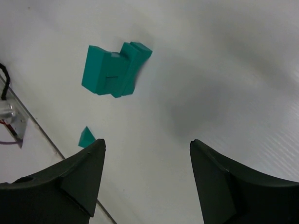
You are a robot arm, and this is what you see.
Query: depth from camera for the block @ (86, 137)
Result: 37.0 cm
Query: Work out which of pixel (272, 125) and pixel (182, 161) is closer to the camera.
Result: pixel (272, 125)
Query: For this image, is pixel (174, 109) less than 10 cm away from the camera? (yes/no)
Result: no
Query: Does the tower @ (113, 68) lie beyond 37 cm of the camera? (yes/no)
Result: no
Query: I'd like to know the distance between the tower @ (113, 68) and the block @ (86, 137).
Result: 18.8 cm
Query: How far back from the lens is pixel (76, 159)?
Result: 10.1 cm
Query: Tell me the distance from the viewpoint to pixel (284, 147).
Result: 20.9 cm
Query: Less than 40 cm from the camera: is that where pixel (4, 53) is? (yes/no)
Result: no
